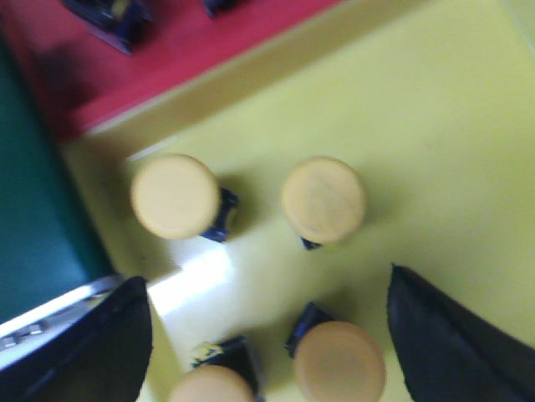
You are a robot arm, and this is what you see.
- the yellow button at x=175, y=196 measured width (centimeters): 3.9
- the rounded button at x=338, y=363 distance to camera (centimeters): 17.1
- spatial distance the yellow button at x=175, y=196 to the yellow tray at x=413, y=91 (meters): 0.169
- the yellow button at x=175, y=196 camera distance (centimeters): 18.1
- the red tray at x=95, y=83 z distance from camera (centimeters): 27.0
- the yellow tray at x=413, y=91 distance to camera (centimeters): 26.3
